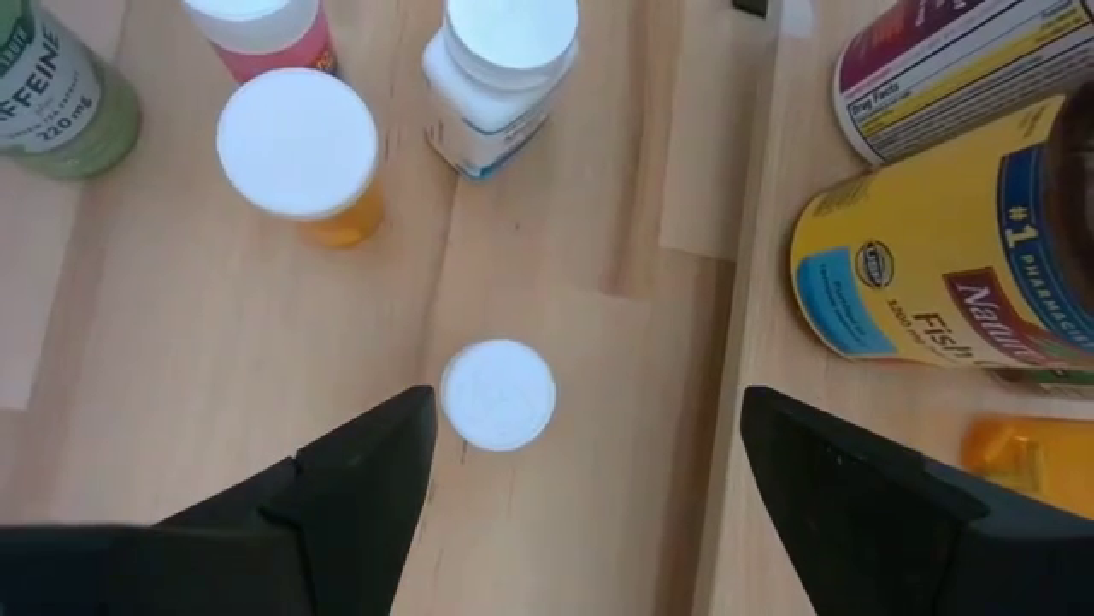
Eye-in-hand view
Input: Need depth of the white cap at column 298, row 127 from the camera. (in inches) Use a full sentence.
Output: The distance between the camera and the white cap at column 298, row 127 comes out to 6.3 inches.
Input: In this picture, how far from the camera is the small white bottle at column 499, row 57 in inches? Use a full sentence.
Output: Measured from the camera, the small white bottle at column 499, row 57 is 6.3 inches away.
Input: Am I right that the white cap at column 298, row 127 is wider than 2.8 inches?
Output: No
